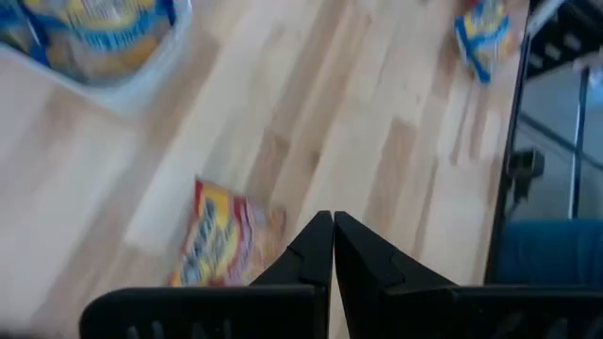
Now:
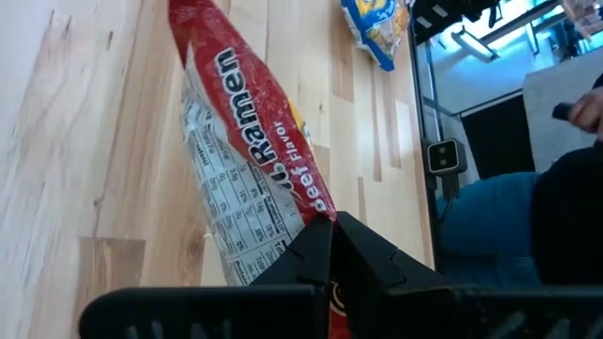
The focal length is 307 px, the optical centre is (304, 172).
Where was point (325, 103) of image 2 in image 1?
[423, 96]
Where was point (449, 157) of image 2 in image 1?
[527, 164]
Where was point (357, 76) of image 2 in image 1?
[456, 84]
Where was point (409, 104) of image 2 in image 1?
[502, 116]
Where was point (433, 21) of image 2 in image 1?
[562, 53]
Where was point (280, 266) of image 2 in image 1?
on the gripper
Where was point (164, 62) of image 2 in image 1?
[322, 51]
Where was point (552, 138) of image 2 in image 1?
out of view
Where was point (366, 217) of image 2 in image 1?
[434, 186]
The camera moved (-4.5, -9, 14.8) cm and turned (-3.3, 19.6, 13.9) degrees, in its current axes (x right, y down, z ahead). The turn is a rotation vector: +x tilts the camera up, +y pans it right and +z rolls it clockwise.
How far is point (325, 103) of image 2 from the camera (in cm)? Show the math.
In image 1: (423, 96)
Lens distortion: small
With the camera's turn undone = (423, 96) rotated by (3.3, -19.6, -13.9) degrees = (292, 69)
Parallax in y = 69 - 103 = -34 px
Pixels from centre = 69 - 172 = -103 px
Depth = (focal length × move down - pixels from centre × move ahead) / parallax = (307 × (-9) - (-103) × 14.8) / (-34) = (-2763 - (-1524.4)) / (-34) = -1238.6 / (-34) = 36.4 cm
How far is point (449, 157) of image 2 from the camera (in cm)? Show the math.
In image 1: (527, 164)
Lens distortion: small
With the camera's turn undone = (527, 164) rotated by (3.3, -19.6, -13.9) degrees = (387, 115)
Parallax in x = 387 - 449 = -62 px
Pixels from centre = 387 - 304 = 83 px
Depth = (focal length × move right - pixels from centre × move ahead) / parallax = (307 × (-4.5) - 83 × 14.8) / (-62) = (-1381.5 - 1228.4) / (-62) = -2609.9 / (-62) = 42.1 cm
